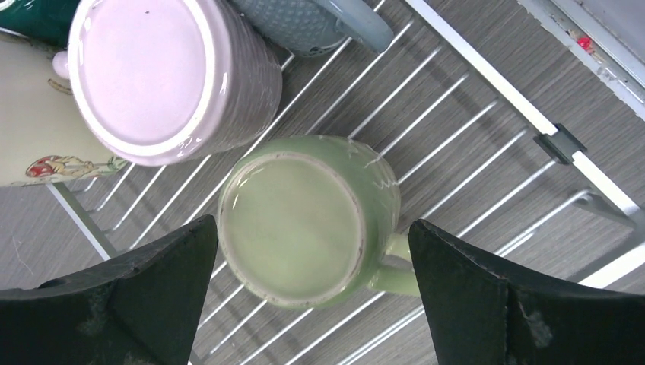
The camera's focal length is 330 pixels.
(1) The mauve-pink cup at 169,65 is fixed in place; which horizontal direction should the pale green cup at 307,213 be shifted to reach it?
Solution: left
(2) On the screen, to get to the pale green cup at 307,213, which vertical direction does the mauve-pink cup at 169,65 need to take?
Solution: down
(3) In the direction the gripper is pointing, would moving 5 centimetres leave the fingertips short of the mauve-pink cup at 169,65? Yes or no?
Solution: yes
